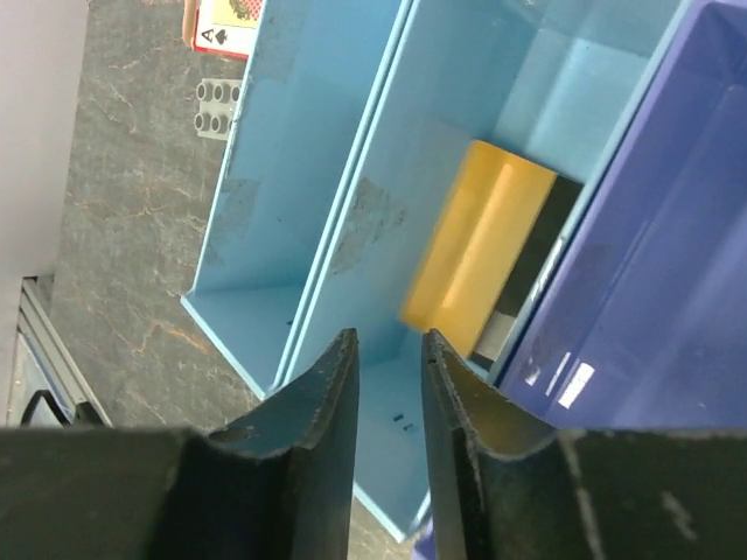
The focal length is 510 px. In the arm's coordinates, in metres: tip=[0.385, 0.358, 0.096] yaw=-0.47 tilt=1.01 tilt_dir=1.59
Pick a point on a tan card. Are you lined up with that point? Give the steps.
Tan card: pixel (477, 249)
Spot straight below the gripper: (500, 315)
Offset right in the picture ≈ -0.009 m
Offset up in the picture ≈ 0.028 m
Picture right, in the arm's axes = (cos(yaw), sin(yaw)) = (cos(-0.47), sin(-0.47)) = (0.892, -0.453)
Picture up, in the arm's axes = (-sin(yaw), cos(yaw)) = (0.453, 0.892)
Move = offset right × picture right + offset up × picture up = -0.009 × (0.892, -0.453) + 0.028 × (0.453, 0.892) = (0.005, 0.029) m
Goal = tip + move = (0.385, 0.358) + (0.005, 0.029) = (0.390, 0.387) m
Distance to move = √(0.005² + 0.029²) = 0.029 m
Lined up (within 0.02 m)? 0.029 ≥ 0.02, so no
